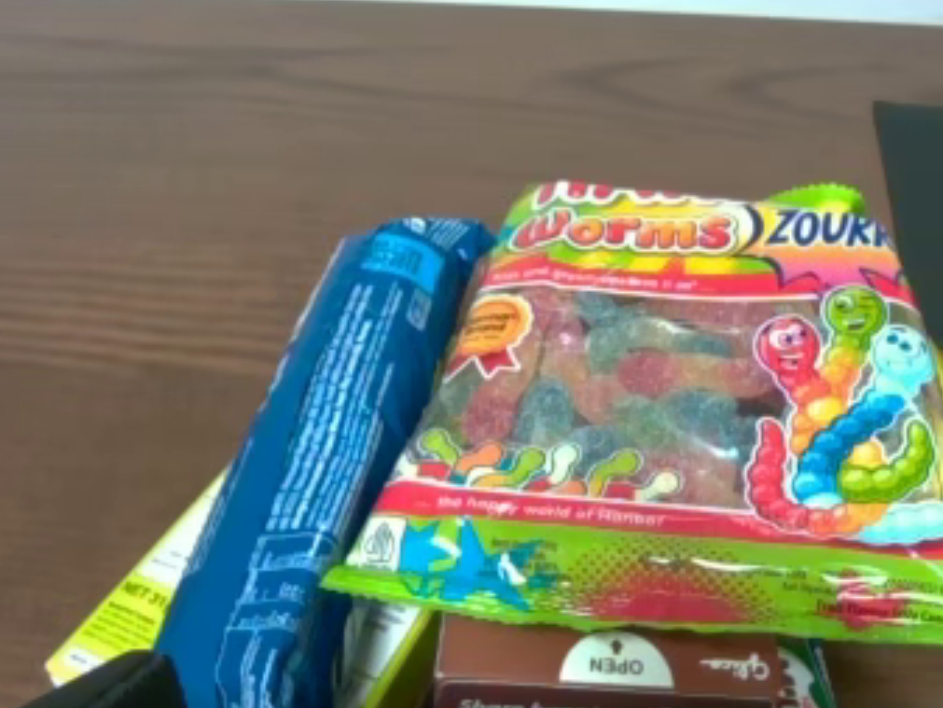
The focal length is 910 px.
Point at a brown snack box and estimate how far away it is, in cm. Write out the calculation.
Position in the image: (524, 675)
Edges: (438, 668), (779, 689)
Size in pixels = sqrt((779 - 438)^2 + (689 - 668)^2) = 342 px
Actual size: about 7.3 cm
Distance from the camera = focal length * actual size / size in pixels = 910 * 7.3 / 342 = 19.4 cm
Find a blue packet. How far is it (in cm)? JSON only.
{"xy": [250, 633], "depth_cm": 18.2}
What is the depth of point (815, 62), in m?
0.527
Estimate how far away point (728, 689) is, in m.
0.193
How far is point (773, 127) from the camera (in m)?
0.471
